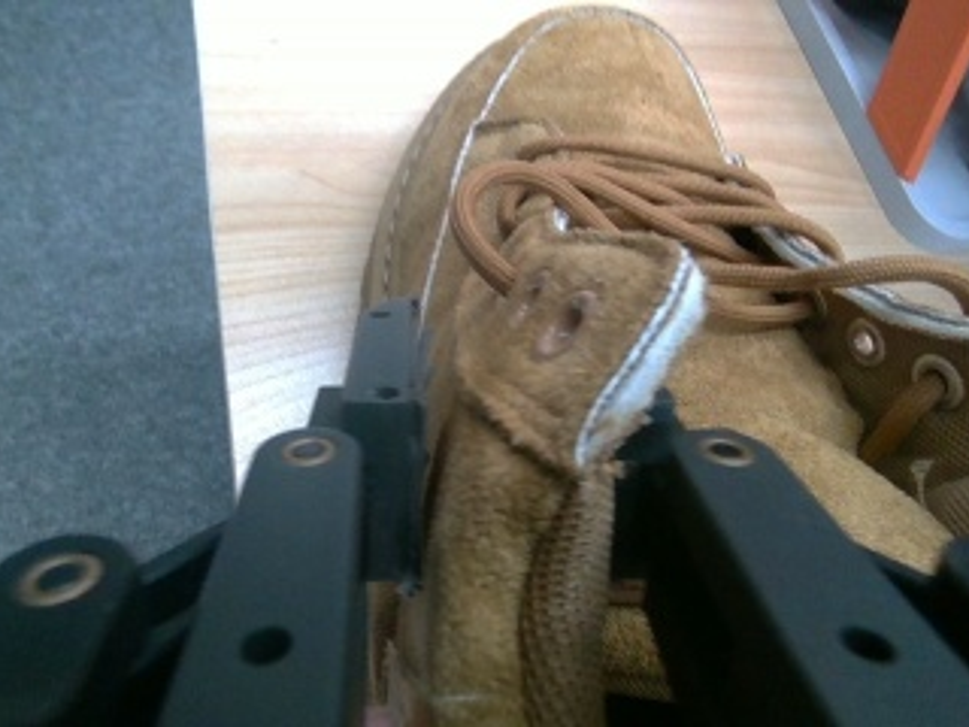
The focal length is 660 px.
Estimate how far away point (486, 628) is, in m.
0.07
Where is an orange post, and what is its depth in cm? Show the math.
Location: (903, 116)
Edge pixels: (887, 63), (954, 91)
Apparent size = √((954 − 887)² + (91 − 63)²) = 73 px
Physical size ≈ 3.0 cm
Distance from the camera = focal length × physical size ÷ apparent size = 660 × 3.0 ÷ 73 = 27.1 cm
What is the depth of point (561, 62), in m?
0.20
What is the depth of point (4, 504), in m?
0.74
